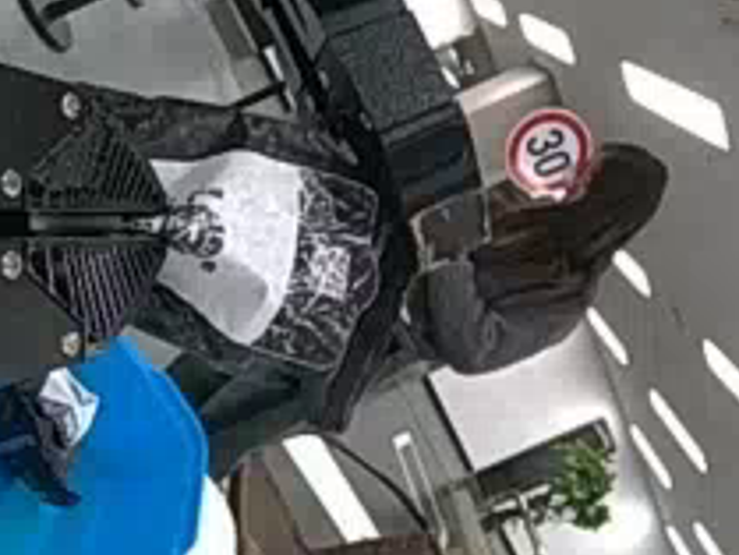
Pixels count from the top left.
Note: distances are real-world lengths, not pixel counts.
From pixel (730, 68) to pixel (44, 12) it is 3.1 meters.
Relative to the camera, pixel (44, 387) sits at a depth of 0.5 meters.
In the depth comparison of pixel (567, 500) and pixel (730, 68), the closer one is pixel (730, 68).
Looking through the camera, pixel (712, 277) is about 5.0 meters away.
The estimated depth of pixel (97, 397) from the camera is 0.6 meters.
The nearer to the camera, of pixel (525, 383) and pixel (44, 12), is pixel (44, 12).
